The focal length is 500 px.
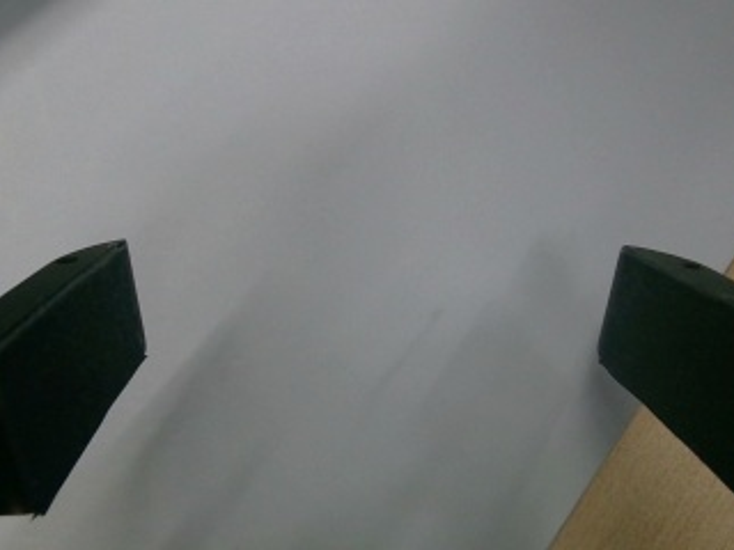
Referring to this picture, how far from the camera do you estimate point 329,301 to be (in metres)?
0.119

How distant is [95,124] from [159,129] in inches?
0.79

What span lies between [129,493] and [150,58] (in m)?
0.125

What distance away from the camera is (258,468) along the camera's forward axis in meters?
0.105

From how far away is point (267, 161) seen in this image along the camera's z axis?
0.443ft

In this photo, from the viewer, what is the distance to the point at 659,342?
0.081m

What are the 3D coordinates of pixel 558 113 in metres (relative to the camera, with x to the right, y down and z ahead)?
(0.052, -0.044, 0.138)

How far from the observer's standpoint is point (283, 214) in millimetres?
129

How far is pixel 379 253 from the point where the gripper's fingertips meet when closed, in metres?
0.014

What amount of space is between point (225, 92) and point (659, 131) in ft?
0.394

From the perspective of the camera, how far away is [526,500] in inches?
4.03

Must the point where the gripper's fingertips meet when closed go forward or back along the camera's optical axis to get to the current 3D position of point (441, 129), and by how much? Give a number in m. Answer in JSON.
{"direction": "forward", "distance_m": 0.025}

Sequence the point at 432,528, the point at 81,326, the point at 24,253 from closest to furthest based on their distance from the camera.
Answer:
the point at 81,326
the point at 432,528
the point at 24,253

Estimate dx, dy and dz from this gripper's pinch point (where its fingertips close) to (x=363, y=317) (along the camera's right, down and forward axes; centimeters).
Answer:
(-0.4, 0.8, 0.6)

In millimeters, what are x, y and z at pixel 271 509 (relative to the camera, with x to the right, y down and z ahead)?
(-20, 49, 102)

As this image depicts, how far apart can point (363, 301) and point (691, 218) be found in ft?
0.271

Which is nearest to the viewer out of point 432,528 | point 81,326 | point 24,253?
point 81,326

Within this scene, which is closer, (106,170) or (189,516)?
(189,516)

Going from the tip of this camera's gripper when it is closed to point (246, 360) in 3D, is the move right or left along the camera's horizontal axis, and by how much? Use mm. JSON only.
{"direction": "left", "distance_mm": 31}

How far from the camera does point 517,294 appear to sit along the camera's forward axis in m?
0.119

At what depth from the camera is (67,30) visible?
0.156 m

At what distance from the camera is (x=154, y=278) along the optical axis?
0.402 feet

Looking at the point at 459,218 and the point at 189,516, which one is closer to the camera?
the point at 189,516

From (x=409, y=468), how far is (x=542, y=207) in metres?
0.071

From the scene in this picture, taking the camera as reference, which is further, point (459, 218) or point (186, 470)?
point (459, 218)

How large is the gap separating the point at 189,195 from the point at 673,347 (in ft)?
0.371

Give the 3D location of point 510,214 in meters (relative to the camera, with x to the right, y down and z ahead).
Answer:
(0.036, -0.015, 0.127)
